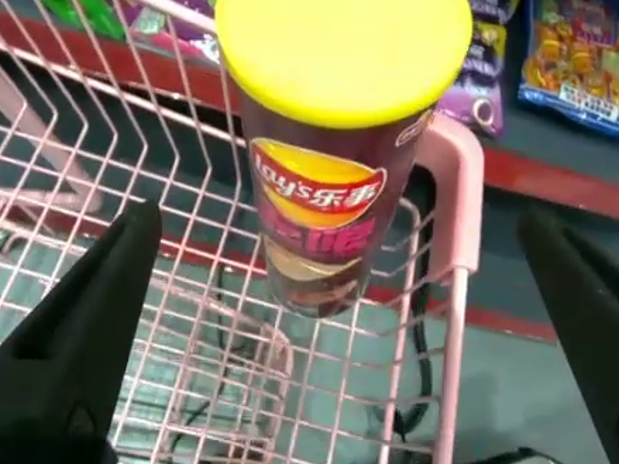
Let me know the depth of the yellow lid at pixel (343, 34). Give it in cm. 12.3
distance camera the point at (154, 413)
Give it in cm. 80.2
Depth of the point at (536, 230) from the viewer, in cm? 11.7
Depth of the point at (542, 360) from the viewer, in cm? 99.6
Need depth of the point at (511, 181) from the camera. Give it in cm. 54.3
